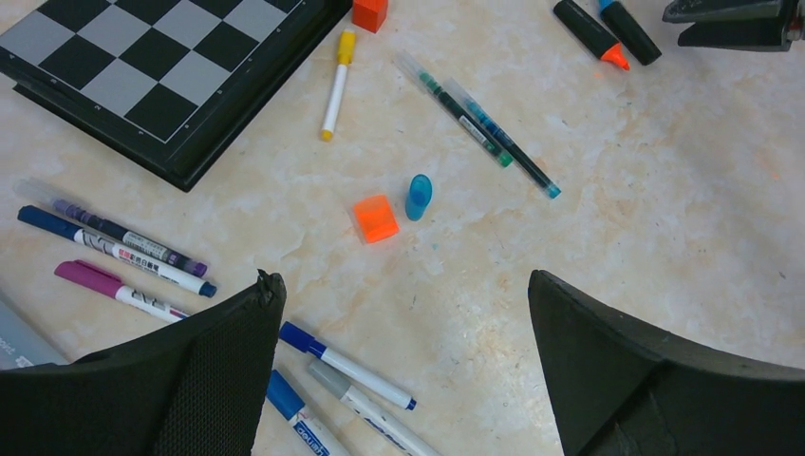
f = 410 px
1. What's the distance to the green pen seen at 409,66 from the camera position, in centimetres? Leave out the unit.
37.6
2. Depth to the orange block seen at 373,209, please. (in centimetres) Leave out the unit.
31.0
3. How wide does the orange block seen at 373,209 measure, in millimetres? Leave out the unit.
26
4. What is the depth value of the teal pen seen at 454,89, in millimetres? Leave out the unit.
372
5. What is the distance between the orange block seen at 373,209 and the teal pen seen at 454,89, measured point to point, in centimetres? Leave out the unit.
14.5
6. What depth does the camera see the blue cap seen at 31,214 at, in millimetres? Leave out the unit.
274
